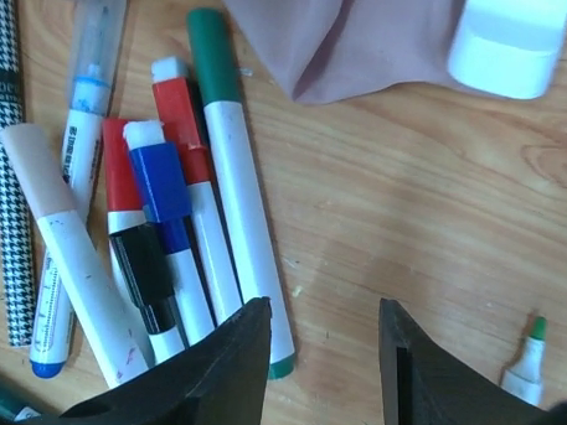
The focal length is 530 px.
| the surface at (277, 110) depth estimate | 0.18 m |
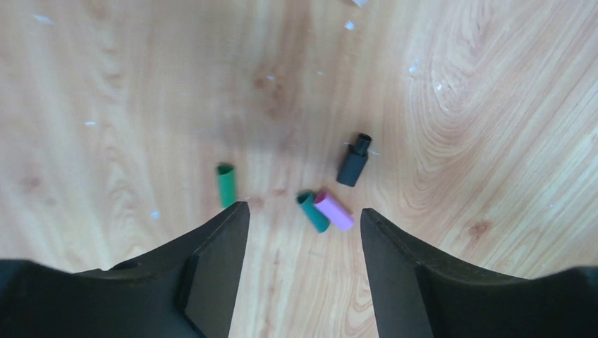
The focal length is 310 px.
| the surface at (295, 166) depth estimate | 0.20 m |
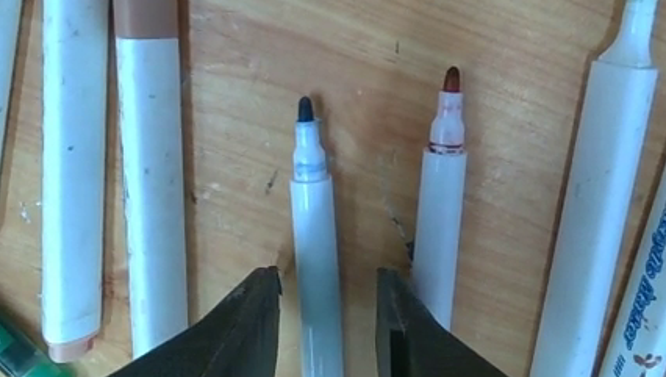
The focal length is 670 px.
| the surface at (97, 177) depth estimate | 0.15 m |
